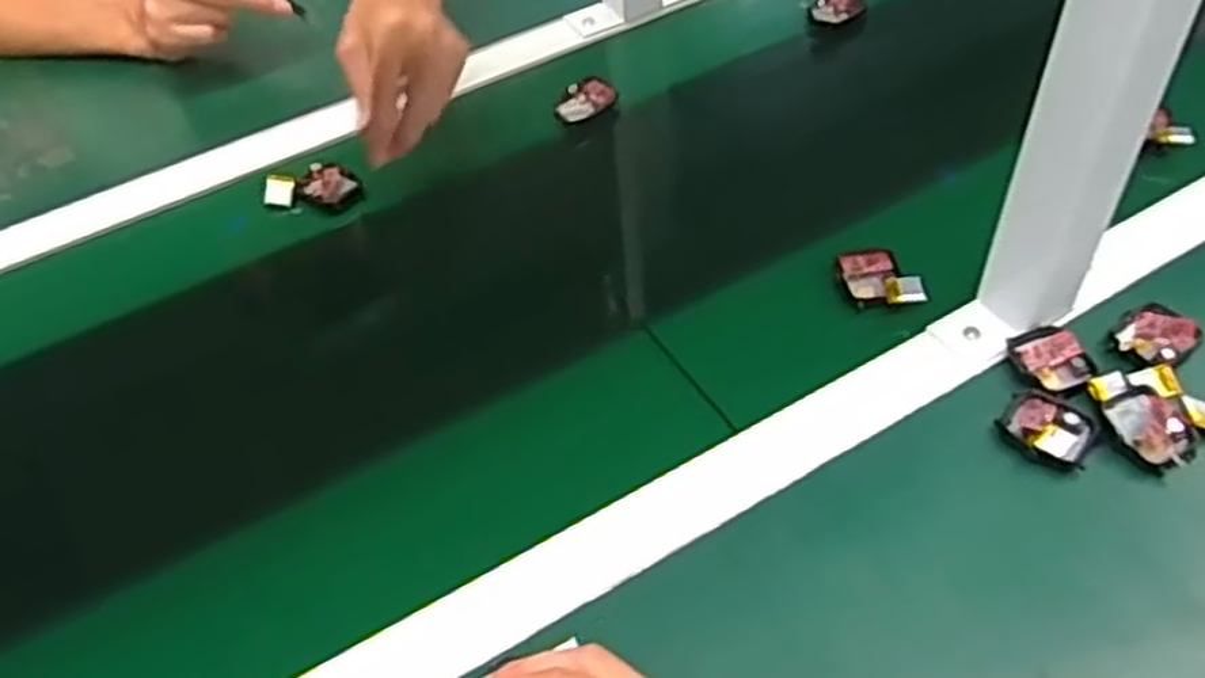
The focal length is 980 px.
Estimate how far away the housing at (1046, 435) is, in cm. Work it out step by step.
Opposite edges: (1007, 406), (1087, 453)
Actual size ≈ 5.0 cm
Size in pixels = √((1087 - 1007)² + (453 - 406)²) = 93 px
Depth = focal length × actual size / size in pixels = 980 × 5.0 / 93 = 52.7 cm
